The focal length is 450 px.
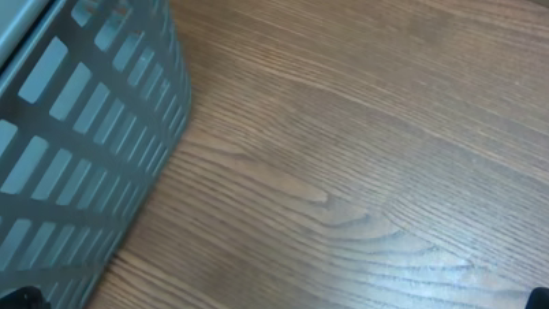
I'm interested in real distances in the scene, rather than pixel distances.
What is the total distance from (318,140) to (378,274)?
4.96 inches

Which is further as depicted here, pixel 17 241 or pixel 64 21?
pixel 17 241

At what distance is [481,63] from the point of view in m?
0.41

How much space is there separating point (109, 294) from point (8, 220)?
0.21 metres

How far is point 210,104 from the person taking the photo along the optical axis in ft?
1.36

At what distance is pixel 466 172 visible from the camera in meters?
0.38

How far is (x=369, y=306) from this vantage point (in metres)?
0.36

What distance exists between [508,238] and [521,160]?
70 mm

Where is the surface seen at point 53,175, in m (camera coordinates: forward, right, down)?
(0.210, -0.104, 0.010)

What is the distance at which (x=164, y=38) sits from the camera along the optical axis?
0.897 feet

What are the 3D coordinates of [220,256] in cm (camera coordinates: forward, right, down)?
(37.8, -4.6, 8.7)

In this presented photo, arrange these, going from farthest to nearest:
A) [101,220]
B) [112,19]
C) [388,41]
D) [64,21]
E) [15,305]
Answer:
[388,41] > [101,220] > [112,19] > [64,21] > [15,305]

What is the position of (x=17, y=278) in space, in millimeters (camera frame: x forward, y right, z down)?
(216, -125, 60)

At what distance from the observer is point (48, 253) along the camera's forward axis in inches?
9.47

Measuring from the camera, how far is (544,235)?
367 mm

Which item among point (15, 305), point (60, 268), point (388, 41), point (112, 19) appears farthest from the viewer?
point (388, 41)

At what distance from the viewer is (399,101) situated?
1.328 feet

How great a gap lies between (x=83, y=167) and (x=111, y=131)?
0.03 m

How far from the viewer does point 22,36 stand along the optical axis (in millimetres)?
133

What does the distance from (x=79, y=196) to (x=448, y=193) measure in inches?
11.48

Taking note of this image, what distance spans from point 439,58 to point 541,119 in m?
0.11

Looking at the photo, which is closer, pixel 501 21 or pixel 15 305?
pixel 15 305
